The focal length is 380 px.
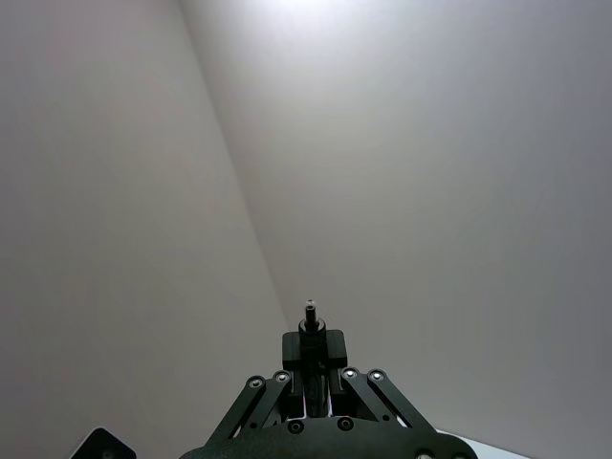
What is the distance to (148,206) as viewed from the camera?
69.6 centimetres

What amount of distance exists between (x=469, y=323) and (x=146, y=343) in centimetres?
54.9

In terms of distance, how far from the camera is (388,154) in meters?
0.597

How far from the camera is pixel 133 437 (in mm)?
634

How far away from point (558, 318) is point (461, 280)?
13.5cm

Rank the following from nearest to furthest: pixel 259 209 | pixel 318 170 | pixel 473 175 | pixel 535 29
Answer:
pixel 535 29 → pixel 473 175 → pixel 318 170 → pixel 259 209

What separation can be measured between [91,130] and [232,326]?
46.1 centimetres

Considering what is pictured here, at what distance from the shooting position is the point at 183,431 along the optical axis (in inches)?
27.48

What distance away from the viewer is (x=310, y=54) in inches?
25.12

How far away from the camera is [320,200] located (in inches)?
28.36

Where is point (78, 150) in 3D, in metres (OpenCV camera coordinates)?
(-0.378, -0.130, 0.621)

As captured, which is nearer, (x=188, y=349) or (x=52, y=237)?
(x=52, y=237)

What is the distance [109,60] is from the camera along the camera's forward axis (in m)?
0.671

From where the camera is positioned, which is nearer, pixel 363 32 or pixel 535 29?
pixel 535 29

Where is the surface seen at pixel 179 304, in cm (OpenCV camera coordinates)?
(-24.3, 14.5, 72.0)

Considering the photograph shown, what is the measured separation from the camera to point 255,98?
29.69 inches

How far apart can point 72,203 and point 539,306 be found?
28.44 inches

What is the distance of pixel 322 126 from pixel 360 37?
15.6 cm

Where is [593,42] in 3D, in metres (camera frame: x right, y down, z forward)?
(0.306, -0.199, 0.399)

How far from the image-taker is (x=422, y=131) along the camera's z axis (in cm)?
54.9

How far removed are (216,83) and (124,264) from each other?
429 millimetres

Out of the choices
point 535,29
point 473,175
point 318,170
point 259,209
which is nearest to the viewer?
point 535,29

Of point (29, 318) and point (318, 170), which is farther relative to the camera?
point (318, 170)
